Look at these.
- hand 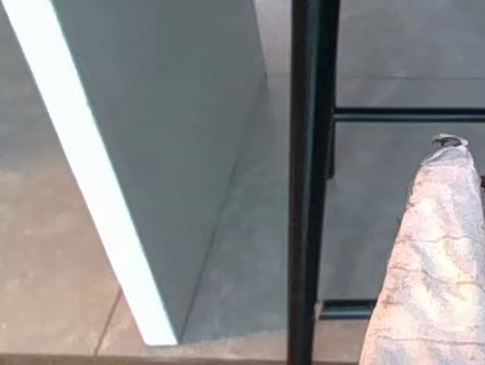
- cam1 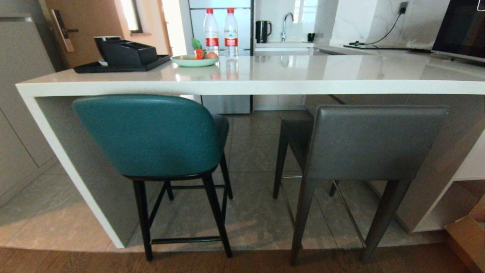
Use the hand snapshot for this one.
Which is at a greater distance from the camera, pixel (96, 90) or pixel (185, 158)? Pixel (185, 158).
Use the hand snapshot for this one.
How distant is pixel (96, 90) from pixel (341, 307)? 328 mm.
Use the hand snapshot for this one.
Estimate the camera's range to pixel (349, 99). 1290 mm.
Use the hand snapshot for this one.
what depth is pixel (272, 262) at 1029 mm.
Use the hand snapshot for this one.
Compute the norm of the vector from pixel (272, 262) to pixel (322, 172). 360 mm.
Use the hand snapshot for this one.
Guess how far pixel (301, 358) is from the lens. 833 mm.
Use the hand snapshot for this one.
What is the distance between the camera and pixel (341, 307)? 795 mm.
